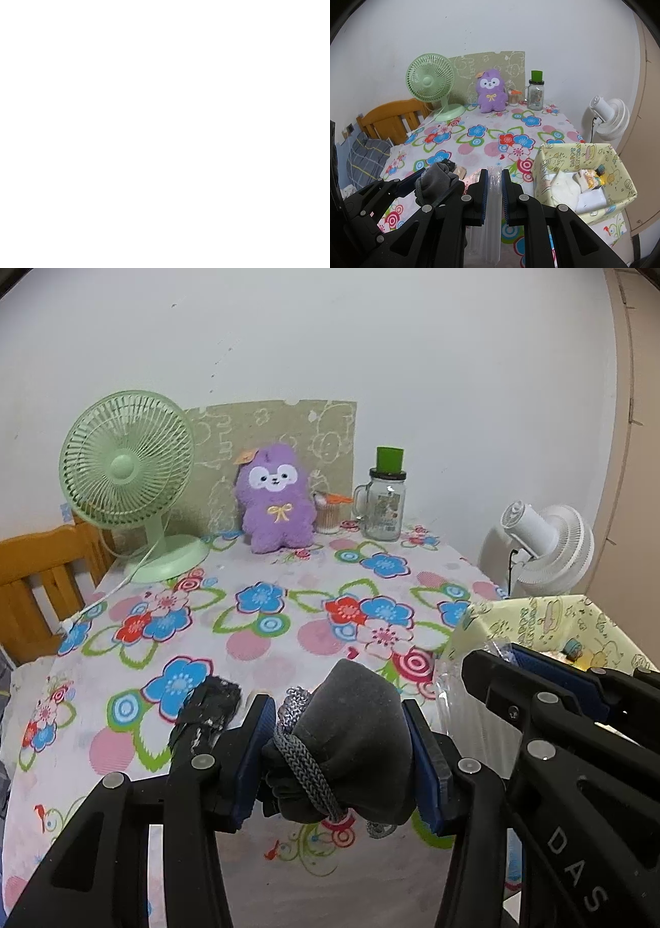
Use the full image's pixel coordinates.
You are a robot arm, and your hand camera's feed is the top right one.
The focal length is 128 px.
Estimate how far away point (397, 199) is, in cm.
24.6
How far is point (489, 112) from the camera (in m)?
0.586
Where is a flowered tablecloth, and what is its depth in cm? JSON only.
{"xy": [486, 134], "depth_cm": 45.2}
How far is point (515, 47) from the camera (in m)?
0.509
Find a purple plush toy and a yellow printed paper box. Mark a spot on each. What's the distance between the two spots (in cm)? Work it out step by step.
Purple plush toy: at (492, 90), depth ~ 54.8 cm
Yellow printed paper box: at (577, 152), depth ~ 23.2 cm
Offset across the image ~ 31.7 cm
Depth offset = 54.8 - 23.2 = 31.6 cm
Total distance = sqrt(offset across the image**2 + depth offset**2) = sqrt(31.7**2 + 31.6**2) = 44.8 cm
